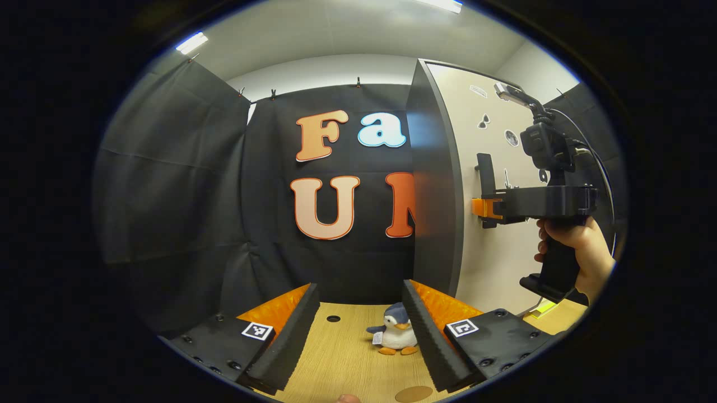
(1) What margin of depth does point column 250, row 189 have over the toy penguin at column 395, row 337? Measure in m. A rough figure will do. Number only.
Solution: 0.42
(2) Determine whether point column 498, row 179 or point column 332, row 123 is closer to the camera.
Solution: point column 498, row 179
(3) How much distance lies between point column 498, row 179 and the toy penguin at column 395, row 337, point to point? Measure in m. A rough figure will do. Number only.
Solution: 0.53
